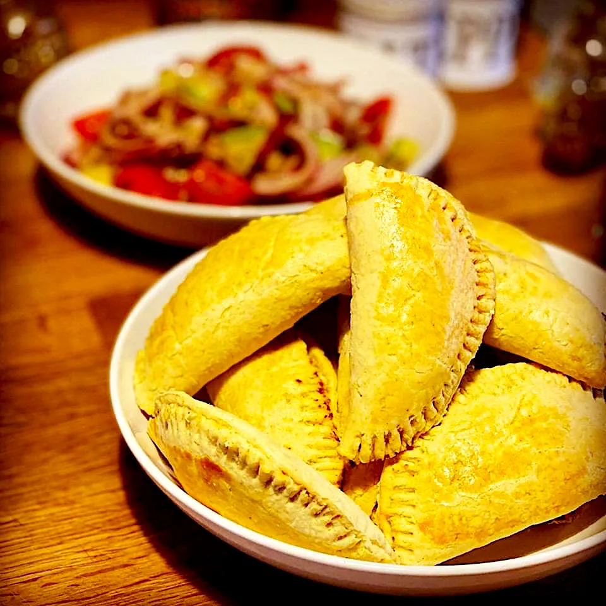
Can you estimate how wide the turnover shaped pastry at pixel [408, 308] actually is? (Unit: inches)
=> 2 in.
longest dimension the turnover shaped pastry at pixel [408, 308]
(Unit: inches)
=> 4 in.
Measure longest side of the flaky pastry crust at pixel [260, 481]. (Unit: inches)
=> 4 in.
Find the real distance, not the image one, between the turnover shaped pastry at pixel [408, 308] and the red tomato slice at pixel [217, 185]. (Unit: inches)
=> 9 in.
